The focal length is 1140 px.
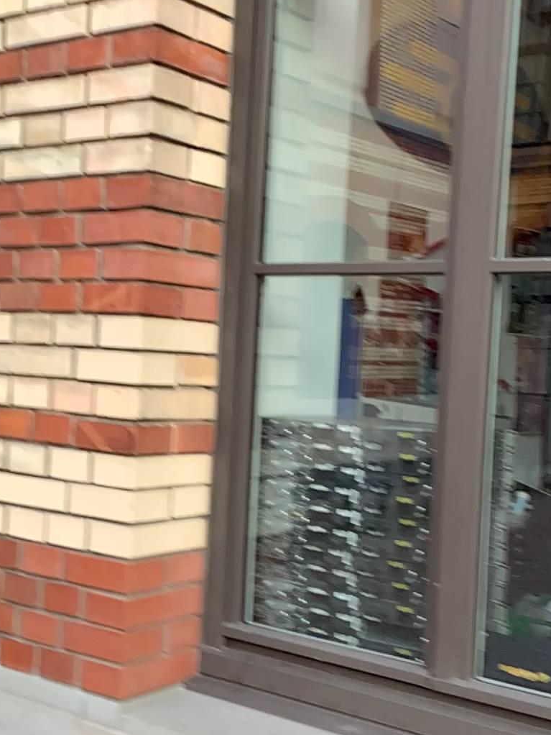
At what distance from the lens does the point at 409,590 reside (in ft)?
7.74

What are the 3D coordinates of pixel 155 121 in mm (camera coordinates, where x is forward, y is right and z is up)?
(2334, -245, 502)

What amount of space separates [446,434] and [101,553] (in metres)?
0.74

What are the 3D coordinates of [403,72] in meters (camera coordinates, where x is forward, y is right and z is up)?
(3.98, 0.44, 1.02)

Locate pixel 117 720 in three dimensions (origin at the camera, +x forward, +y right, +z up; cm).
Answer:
(223, -31, -69)

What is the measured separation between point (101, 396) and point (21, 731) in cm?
71

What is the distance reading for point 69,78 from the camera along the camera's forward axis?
2398 mm

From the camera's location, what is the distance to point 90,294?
238 cm

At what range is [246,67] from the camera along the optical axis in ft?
7.82

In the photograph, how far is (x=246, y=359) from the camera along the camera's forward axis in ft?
7.97

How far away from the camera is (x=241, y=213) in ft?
7.79

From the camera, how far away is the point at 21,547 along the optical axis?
8.05 ft

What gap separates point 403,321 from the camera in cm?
405

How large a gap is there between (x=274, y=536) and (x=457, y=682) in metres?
0.54

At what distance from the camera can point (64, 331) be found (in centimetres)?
240
